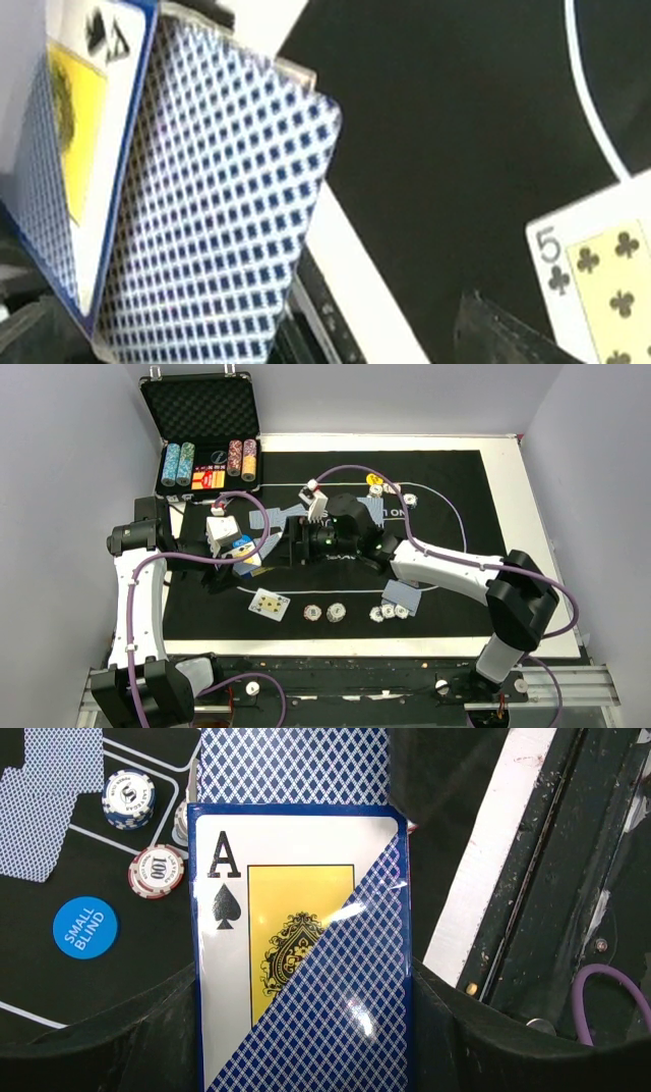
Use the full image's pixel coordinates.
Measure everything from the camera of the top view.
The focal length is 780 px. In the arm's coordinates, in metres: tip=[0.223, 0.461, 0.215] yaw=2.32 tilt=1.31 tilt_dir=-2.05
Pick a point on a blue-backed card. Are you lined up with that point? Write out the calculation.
Blue-backed card: pixel (215, 233)
Spot straight below the gripper: (258, 318)
Error right in the image ~ 0.021 m (as if seen from straight overhead; perspective puts the point's pixel left of the landing spot)
Error up in the image ~ 0.008 m
Image right, in the arm's axes = (cos(yaw), sin(yaw)) = (cos(2.32), sin(2.32)) = (-0.681, 0.732)
Image up, in the arm's axes = (-sin(yaw), cos(yaw)) = (-0.732, -0.681)
Move = error right * image right + error up * image up = 0.021 * (-0.681, 0.732) + 0.008 * (-0.732, -0.681) = (-0.020, 0.010) m
New position = tip + move = (0.223, 0.461) + (-0.020, 0.010) = (0.203, 0.471) m
Distance to move = sqrt((-0.020)**2 + 0.010**2) = 0.022 m
Lined up (within 0.02 m)? 0.022 >= 0.02, so no
